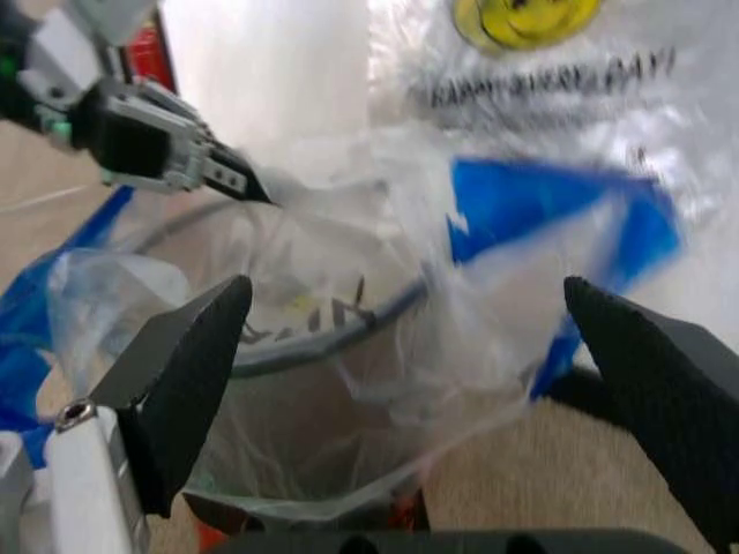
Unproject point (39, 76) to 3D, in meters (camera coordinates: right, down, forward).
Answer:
(-0.181, -0.086, 0.206)

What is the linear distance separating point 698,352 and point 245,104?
2.479ft

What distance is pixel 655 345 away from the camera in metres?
0.086

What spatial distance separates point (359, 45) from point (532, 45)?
0.243m

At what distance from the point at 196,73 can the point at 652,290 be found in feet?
2.771

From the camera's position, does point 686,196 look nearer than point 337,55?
Yes

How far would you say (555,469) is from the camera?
1.406 ft

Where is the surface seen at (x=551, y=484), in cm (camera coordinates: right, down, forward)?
(20.8, 17.1, 41.9)

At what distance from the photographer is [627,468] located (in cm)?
41.2

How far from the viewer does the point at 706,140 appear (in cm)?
31.8

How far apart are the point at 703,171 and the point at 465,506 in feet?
1.095

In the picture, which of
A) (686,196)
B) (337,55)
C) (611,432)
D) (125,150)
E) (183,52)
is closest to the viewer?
(125,150)

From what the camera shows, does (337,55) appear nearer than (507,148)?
No

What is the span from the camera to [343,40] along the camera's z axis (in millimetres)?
535

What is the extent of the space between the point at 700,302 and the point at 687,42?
184 millimetres

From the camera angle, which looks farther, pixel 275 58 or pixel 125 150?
pixel 275 58

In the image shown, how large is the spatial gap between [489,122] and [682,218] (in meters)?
0.187

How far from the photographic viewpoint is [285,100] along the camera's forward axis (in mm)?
645

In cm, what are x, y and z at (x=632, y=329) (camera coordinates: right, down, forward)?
(6.7, 0.9, 9.3)

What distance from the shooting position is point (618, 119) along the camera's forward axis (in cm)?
34.7

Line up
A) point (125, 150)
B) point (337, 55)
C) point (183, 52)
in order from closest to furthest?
1. point (125, 150)
2. point (337, 55)
3. point (183, 52)

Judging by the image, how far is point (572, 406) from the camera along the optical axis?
0.473 meters

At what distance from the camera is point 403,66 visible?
0.423m
